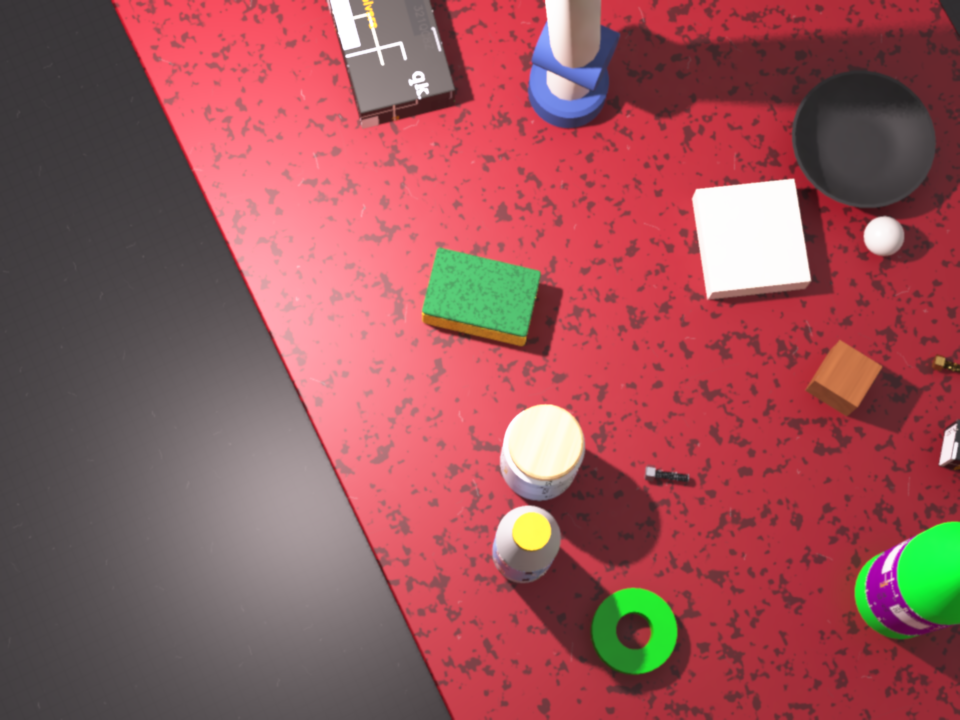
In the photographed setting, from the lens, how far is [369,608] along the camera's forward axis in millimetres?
2281

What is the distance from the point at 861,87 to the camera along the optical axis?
1.710 m

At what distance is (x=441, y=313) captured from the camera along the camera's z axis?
1.631m

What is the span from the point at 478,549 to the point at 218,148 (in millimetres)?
431

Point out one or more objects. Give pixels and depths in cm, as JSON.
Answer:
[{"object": "bolt", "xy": [664, 474], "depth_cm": 163.8}, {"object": "sponge", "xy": [480, 296], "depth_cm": 163.6}]

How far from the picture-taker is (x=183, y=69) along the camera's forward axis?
1716 mm

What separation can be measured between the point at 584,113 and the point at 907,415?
391mm

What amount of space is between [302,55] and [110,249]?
72.8 cm

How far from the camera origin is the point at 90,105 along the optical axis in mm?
2410

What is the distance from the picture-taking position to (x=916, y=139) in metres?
1.703

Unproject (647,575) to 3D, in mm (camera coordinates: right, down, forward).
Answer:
(144, 186, 1627)

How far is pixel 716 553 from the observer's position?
1633mm

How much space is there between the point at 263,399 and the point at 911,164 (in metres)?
0.940

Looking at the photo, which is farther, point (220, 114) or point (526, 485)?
point (220, 114)

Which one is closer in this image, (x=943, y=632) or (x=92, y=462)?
(x=943, y=632)

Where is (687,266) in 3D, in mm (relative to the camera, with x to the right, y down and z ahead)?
(186, -84, 1688)

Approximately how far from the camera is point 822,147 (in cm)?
171.2

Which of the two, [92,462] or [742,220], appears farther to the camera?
[92,462]
